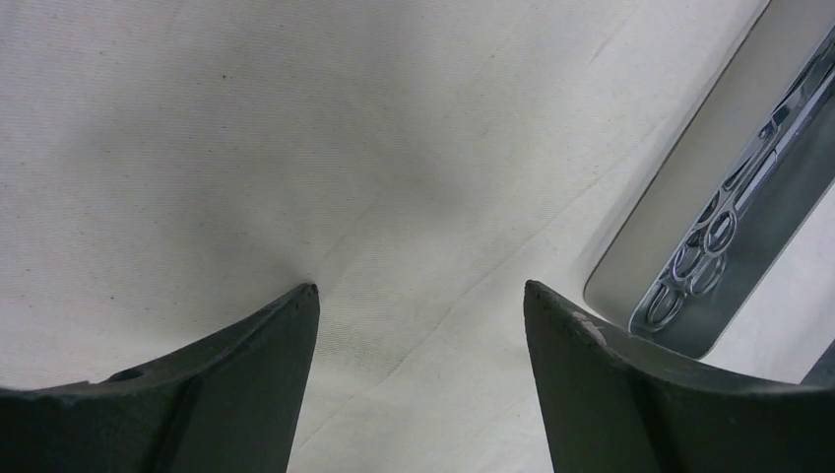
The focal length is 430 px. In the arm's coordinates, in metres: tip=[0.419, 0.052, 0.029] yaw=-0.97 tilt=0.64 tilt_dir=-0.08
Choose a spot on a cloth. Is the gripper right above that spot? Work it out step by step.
Cloth: at (395, 152)
Going straight down, the gripper lands at: (403, 274)
Offset right in the picture ≈ -0.002 m
Offset up in the picture ≈ 0.046 m
Picture right, in the arm's axes = (cos(yaw), sin(yaw)) = (cos(-0.97), sin(-0.97)) = (0.565, -0.825)
Picture up, in the arm's axes = (-sin(yaw), cos(yaw)) = (0.825, 0.565)
Move = offset right × picture right + offset up × picture up = -0.002 × (0.565, -0.825) + 0.046 × (0.825, 0.565) = (0.037, 0.028) m
New position = tip + move = (0.419, 0.052) + (0.037, 0.028) = (0.456, 0.080) m
Distance to move = √(0.037² + 0.028²) = 0.046 m
Lined up (within 0.02 m)? 0.046 ≥ 0.02, so no
